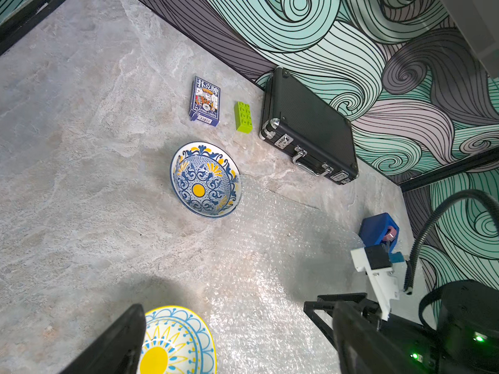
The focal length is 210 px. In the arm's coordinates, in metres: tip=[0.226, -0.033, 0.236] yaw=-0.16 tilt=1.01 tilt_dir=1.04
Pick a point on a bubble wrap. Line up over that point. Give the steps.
Bubble wrap: at (283, 261)
Spot straight below the gripper: (151, 300)
Error right in the picture ≈ 0.230 m
Error up in the picture ≈ 0.059 m
Picture right, in the arm's axes = (cos(yaw), sin(yaw)) = (cos(-0.16), sin(-0.16)) = (0.987, -0.159)
Picture up, in the arm's axes = (-sin(yaw), cos(yaw)) = (0.159, 0.987)
Move = error right * picture right + error up * picture up = 0.230 * (0.987, -0.159) + 0.059 * (0.159, 0.987) = (0.236, 0.022) m
New position = tip + move = (0.226, -0.033) + (0.236, 0.022) = (0.462, -0.011) m
Distance to move = sqrt(0.236^2 + 0.022^2) = 0.237 m
Already lined up (within 0.02 m)? 0.237 >= 0.02, so no
